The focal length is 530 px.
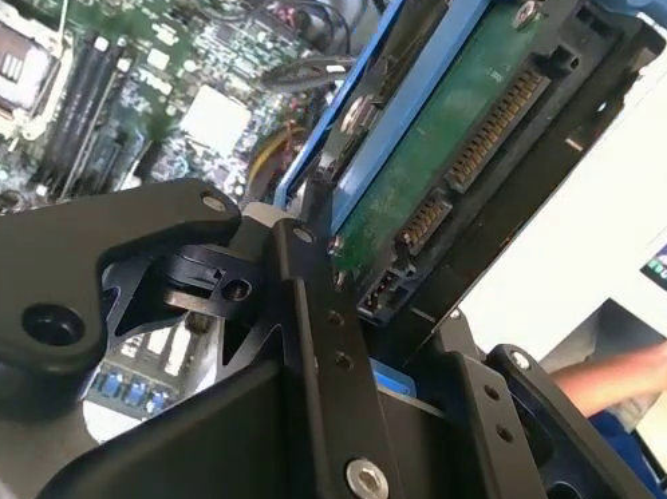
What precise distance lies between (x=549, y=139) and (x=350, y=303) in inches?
1.92

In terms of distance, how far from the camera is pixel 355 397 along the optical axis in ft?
0.256

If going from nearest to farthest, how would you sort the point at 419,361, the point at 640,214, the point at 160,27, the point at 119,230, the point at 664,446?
the point at 119,230 → the point at 419,361 → the point at 160,27 → the point at 640,214 → the point at 664,446

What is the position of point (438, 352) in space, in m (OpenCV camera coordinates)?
(0.022, 0.022, 0.113)

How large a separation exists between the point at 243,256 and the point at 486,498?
0.066 m

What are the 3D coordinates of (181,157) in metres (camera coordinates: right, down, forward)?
(-0.135, -0.082, 0.471)

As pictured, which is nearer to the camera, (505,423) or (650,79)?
(505,423)

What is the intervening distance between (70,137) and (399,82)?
1.314ft

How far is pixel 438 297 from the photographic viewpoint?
0.380 feet

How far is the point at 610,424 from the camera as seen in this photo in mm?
1014

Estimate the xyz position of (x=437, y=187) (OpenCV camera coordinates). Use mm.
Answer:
(21, -13, 110)

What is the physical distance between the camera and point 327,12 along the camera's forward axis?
421 millimetres

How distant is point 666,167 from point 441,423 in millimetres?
541

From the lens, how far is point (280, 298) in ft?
0.322

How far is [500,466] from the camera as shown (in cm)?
8.1

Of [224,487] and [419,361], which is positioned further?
[419,361]

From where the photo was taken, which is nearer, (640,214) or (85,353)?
(85,353)

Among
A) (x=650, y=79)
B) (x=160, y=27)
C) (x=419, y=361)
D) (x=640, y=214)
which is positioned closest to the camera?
(x=419, y=361)

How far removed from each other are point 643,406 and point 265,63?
1.135m

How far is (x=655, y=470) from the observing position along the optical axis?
1240 mm

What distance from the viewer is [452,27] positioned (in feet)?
0.404

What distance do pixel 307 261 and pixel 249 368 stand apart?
0.092 feet

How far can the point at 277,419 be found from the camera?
0.252 ft
